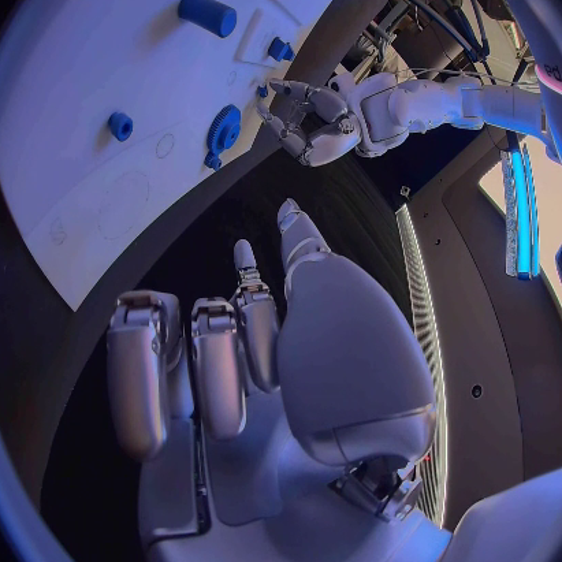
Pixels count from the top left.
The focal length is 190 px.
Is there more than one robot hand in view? Yes, there are two.
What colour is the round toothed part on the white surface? The round toothed part is blue.
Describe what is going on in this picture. A wide, curved view looks past a large robot hand in the foreground toward a white surface with several loose parts on it. A second robot hand on a pale arm reaches in from the upper right, near the edge of that surface. Dark panels, cables and bright light strips fill the rest of the view.
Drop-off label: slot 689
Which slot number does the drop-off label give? Slot 689.
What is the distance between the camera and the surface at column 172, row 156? 0.17 m
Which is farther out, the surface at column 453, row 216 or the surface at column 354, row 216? the surface at column 453, row 216
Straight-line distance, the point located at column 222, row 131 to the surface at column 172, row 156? 0.08 m
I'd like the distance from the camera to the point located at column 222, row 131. 0.21 m
